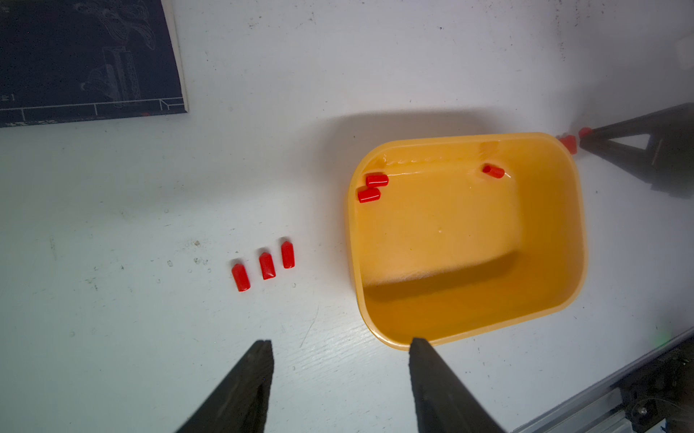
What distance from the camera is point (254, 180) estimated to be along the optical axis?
238 millimetres

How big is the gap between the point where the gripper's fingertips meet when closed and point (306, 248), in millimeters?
157

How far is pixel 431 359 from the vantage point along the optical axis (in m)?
0.08

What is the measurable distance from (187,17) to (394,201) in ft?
0.86

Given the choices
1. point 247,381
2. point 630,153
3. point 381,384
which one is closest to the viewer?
point 247,381

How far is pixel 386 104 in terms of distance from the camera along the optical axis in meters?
0.27

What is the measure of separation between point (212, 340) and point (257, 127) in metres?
0.19

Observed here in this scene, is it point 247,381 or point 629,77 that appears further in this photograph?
point 629,77

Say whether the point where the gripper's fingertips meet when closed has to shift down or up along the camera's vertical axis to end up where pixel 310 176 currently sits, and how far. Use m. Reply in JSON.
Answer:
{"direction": "up", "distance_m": 0.086}

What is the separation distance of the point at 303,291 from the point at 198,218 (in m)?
0.12

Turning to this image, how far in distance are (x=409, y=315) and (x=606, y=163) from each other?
0.36m

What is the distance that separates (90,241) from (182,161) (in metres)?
0.10

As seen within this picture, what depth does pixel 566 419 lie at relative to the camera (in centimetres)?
31.5

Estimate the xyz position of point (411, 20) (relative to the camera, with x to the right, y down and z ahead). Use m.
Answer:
(0.079, -0.210, 0.281)

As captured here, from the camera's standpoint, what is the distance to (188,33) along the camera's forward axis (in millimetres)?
228

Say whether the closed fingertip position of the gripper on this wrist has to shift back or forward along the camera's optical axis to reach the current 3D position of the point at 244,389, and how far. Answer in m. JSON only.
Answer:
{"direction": "back", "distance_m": 0.024}

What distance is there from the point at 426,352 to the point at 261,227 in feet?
0.63

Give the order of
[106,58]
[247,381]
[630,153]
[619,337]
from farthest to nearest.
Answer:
[619,337], [630,153], [106,58], [247,381]

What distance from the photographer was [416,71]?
28.1cm

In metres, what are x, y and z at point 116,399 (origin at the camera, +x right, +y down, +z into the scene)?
(-0.194, 0.149, 0.207)

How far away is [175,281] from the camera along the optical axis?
220 millimetres

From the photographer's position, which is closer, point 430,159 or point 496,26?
point 430,159

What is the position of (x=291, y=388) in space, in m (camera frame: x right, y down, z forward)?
(-0.051, 0.161, 0.239)

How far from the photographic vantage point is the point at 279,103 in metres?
0.24

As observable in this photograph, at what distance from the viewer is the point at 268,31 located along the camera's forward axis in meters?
0.24

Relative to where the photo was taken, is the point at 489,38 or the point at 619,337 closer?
the point at 489,38

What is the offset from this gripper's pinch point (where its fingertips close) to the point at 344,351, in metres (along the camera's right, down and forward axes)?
(0.001, 0.084, 0.157)
